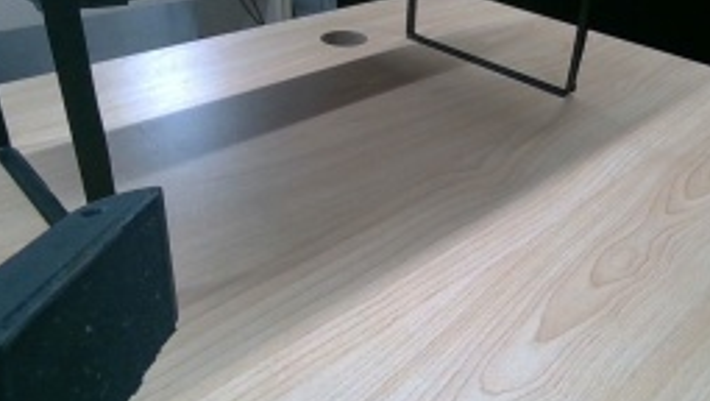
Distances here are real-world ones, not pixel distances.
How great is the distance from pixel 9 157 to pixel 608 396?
19.66 inches

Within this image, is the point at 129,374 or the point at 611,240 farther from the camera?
the point at 611,240

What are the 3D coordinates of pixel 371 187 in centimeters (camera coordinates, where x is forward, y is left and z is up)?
(51.0, -1.5, 1.1)

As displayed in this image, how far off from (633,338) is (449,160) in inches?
9.42

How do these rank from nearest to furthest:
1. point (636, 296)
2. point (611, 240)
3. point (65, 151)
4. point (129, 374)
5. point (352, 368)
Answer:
point (129, 374)
point (352, 368)
point (636, 296)
point (611, 240)
point (65, 151)

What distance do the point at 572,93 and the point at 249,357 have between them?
0.509 meters

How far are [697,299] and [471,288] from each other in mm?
154

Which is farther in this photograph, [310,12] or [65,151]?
[310,12]

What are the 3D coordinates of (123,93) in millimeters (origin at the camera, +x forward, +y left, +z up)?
(660, 247, 116)

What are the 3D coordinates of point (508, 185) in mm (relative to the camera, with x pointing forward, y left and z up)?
(520, -134, 14)

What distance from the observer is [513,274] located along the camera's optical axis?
0.420 m

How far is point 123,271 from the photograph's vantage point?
8.0cm

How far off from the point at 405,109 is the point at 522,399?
37.5 cm

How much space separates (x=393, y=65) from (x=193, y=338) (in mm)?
481

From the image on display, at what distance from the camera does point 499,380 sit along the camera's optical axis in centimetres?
34.3

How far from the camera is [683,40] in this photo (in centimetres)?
105.0

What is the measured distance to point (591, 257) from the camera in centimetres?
43.7

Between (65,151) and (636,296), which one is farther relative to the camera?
(65,151)

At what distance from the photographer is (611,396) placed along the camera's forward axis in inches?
13.08

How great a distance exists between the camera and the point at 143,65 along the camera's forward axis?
727 millimetres

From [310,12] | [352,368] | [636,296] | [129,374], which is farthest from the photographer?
[310,12]

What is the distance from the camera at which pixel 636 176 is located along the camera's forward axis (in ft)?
1.755

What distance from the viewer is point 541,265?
1.405 ft
